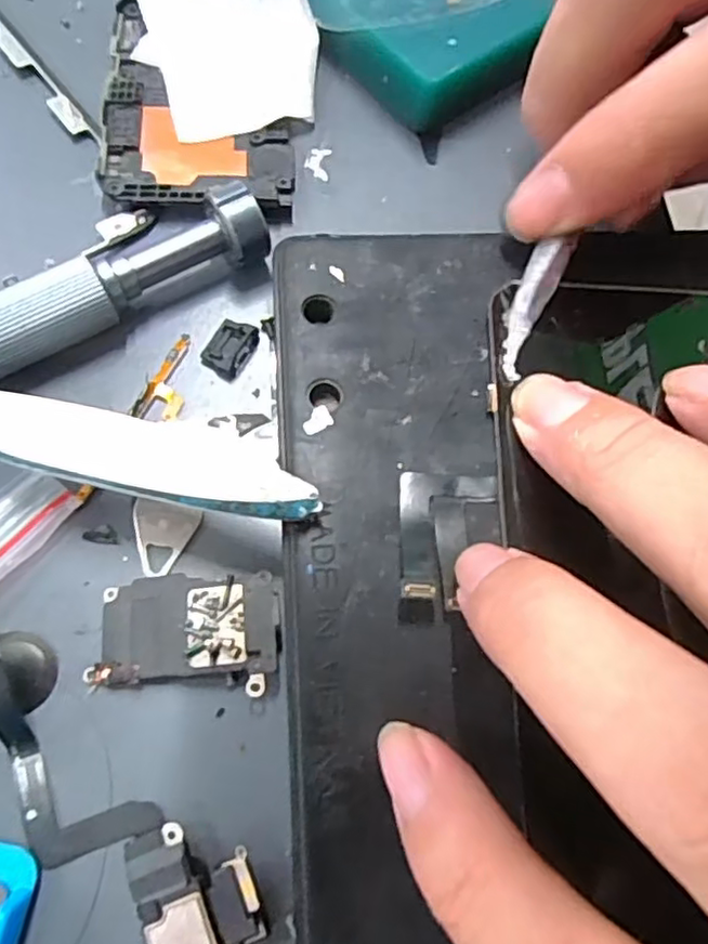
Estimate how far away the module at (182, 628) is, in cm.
13.2
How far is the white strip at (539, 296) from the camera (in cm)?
14.3
